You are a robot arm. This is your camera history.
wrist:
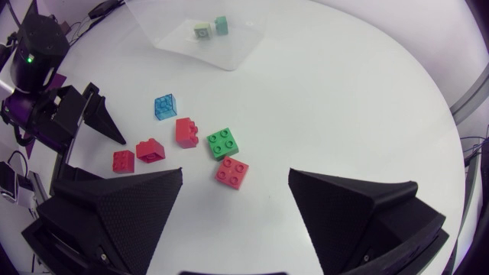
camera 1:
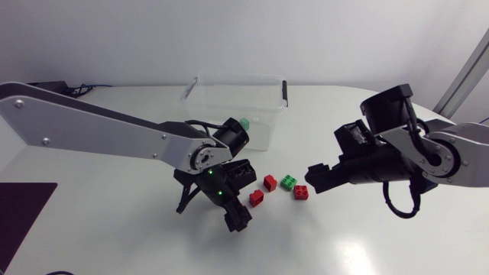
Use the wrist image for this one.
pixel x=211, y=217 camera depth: 197 millimetres.
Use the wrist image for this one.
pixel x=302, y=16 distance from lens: 377 millimetres.
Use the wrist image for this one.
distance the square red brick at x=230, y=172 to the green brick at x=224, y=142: 39 millimetres.
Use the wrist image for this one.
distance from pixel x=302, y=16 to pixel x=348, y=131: 343 millimetres.
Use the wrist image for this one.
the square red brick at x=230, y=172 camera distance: 202 millimetres.
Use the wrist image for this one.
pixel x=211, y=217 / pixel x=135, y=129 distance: 189 millimetres.
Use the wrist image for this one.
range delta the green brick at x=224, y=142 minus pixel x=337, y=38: -115 millimetres.
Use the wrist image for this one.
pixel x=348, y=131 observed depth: 233 millimetres.
